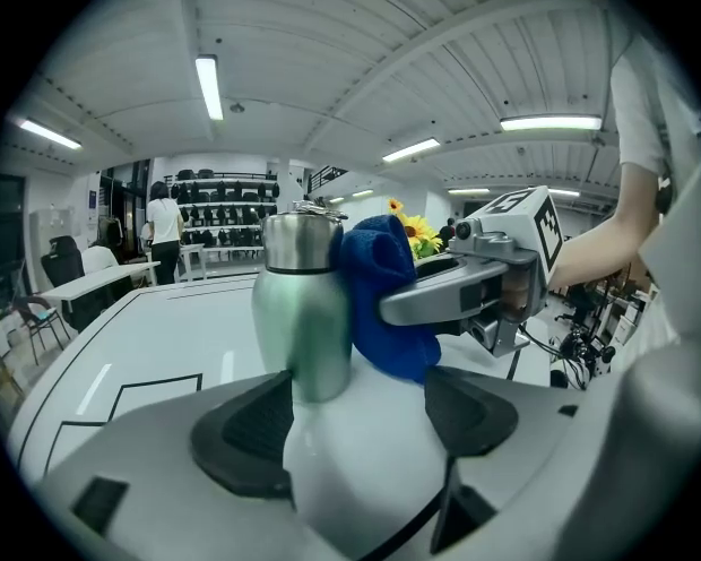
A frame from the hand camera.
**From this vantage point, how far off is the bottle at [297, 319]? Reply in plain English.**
The camera is separated from the bottle at [297, 319] by 0.3 feet.

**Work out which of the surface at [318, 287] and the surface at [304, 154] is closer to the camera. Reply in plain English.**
Between the surface at [318, 287] and the surface at [304, 154], the one more in the foreground is the surface at [318, 287].

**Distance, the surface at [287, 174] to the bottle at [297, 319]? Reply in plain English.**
distance from the surface at [287, 174] to the bottle at [297, 319] is roughly 14.0 feet

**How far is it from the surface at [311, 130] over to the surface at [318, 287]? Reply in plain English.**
The distance separating the surface at [311, 130] and the surface at [318, 287] is roughly 12.7 feet.

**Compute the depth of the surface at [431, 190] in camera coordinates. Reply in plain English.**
The distance between the lens and the surface at [431, 190] is 13.2 feet.

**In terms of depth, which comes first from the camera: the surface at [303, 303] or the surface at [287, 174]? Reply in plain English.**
When the surface at [303, 303] and the surface at [287, 174] are compared by distance to the camera, the closer is the surface at [303, 303].

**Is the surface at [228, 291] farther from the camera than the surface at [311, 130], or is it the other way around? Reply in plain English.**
Of the surface at [228, 291] and the surface at [311, 130], the one farther from the camera is the surface at [311, 130].

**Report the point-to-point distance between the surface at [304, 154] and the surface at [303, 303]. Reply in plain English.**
From the surface at [304, 154] to the surface at [303, 303] it is 14.4 feet.

